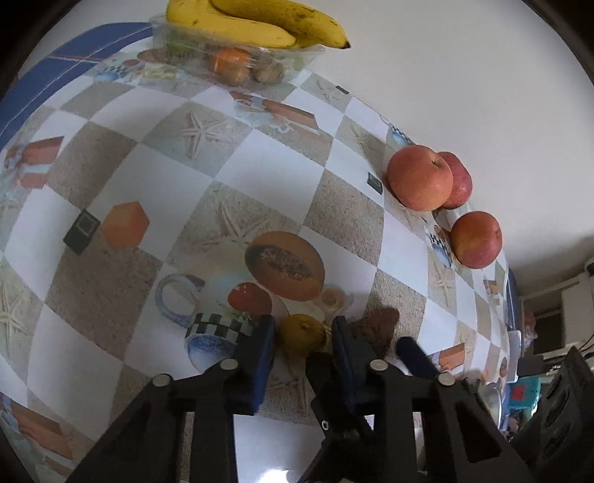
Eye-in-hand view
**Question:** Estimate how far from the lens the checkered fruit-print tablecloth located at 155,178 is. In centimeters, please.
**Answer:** 11.5 centimeters.

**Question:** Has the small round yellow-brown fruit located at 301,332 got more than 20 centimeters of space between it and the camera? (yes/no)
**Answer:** No.

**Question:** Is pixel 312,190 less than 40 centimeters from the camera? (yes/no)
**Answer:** Yes.

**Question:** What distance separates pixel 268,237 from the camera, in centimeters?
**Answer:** 13.8 centimeters.

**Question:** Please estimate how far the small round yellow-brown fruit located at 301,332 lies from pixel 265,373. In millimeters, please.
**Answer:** 34 millimeters.

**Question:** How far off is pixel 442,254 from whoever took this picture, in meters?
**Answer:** 0.227 meters.

